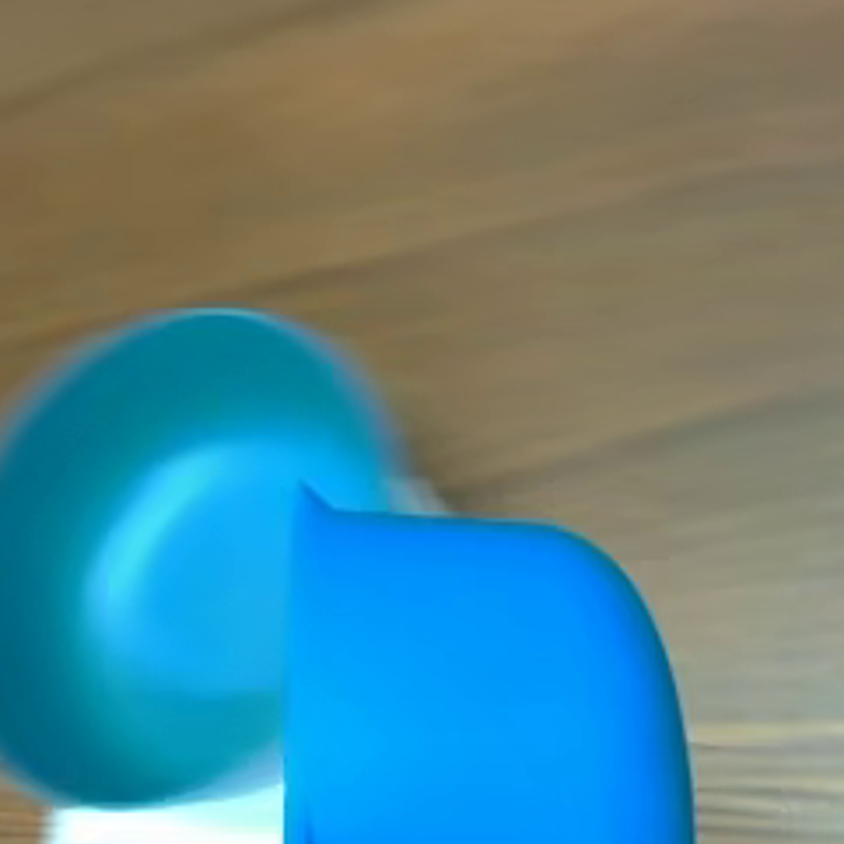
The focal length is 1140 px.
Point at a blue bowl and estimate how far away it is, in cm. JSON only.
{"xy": [110, 614], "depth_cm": 43.0}
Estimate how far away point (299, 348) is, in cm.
36.3
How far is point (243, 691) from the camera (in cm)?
40.1
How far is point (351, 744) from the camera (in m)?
0.100
